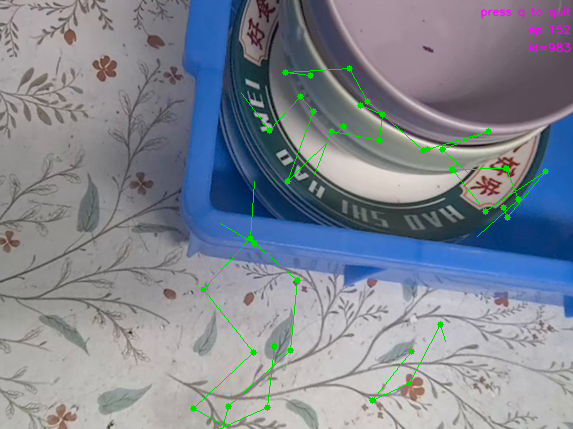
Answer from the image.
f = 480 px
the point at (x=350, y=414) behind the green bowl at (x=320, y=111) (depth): 4 cm
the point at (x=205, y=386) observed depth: 28 cm
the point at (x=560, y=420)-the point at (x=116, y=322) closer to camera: the point at (x=116, y=322)
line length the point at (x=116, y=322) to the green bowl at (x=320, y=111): 16 cm
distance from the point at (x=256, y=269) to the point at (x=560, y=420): 22 cm
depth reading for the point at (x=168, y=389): 27 cm
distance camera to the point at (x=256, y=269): 31 cm
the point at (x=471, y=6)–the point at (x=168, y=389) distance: 26 cm
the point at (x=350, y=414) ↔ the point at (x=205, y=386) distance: 9 cm
